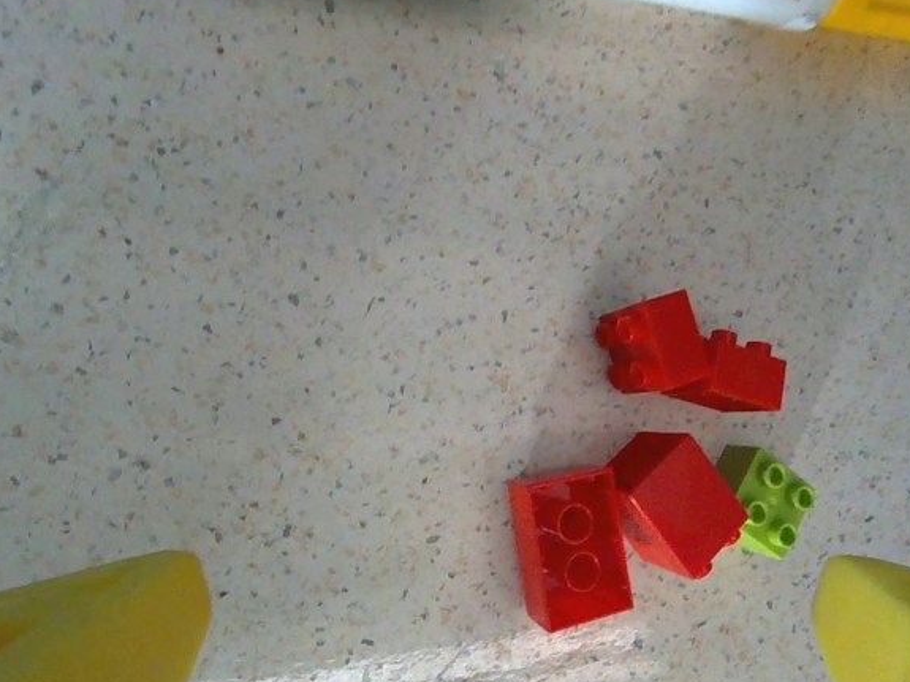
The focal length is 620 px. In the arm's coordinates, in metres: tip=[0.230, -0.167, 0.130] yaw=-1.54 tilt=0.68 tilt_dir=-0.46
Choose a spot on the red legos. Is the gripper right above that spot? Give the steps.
Red legos: pixel (572, 548)
Spot straight below the gripper: (382, 501)
Error right in the image ≈ 0.061 m
Error up in the image ≈ -0.016 m
Image right, in the arm's axes = (cos(yaw), sin(yaw)) = (cos(-1.54), sin(-1.54)) = (0.031, -1.000)
Image up, in the arm's axes = (-sin(yaw), cos(yaw)) = (1.000, 0.031)
Move = error right · image right + error up · image up = 0.061 · (0.031, -1.000) + (-0.016) · (1.000, 0.031) = (-0.014, -0.061) m
Goal = tip + move = (0.230, -0.167) + (-0.014, -0.061) = (0.216, -0.228) m
Distance to move = √((-0.014)² + (-0.061)²) = 0.063 m
Lined up (within 0.02 m)? 0.063 ≥ 0.02, so no
